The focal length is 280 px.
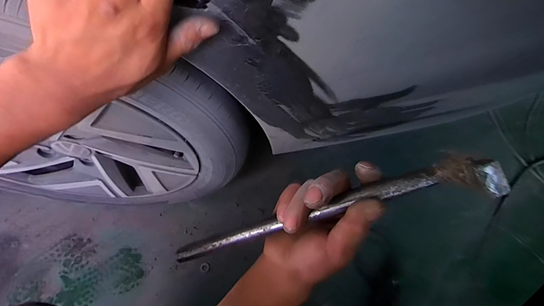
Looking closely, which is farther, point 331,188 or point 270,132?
point 270,132

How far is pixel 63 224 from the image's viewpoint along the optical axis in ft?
2.530

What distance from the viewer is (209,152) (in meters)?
0.495

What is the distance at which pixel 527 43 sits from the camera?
325mm

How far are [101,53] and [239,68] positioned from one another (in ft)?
0.433

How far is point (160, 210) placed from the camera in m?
0.779

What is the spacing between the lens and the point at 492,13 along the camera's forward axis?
0.301 m

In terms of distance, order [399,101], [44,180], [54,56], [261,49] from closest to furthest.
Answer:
[54,56], [261,49], [399,101], [44,180]

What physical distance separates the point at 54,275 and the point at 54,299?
6.0 centimetres

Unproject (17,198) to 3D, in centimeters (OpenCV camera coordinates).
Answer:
(-73.8, 13.2, 81.3)

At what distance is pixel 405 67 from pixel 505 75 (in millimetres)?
155

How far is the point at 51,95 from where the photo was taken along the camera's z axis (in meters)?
0.206

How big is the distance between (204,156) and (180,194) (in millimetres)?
229

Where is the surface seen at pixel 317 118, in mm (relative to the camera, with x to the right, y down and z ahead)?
(68, -53, 423)

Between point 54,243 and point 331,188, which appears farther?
point 54,243

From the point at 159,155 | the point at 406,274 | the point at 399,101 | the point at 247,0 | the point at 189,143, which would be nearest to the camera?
the point at 247,0

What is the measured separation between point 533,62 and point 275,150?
389mm

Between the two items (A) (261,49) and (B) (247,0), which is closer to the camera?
(B) (247,0)

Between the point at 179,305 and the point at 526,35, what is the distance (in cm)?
79.4

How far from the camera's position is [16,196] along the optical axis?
0.817 m

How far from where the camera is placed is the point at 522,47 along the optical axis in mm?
330

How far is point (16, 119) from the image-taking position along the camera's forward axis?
202 mm

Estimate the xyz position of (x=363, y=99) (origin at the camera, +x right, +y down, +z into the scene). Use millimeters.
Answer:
(130, -76, 396)
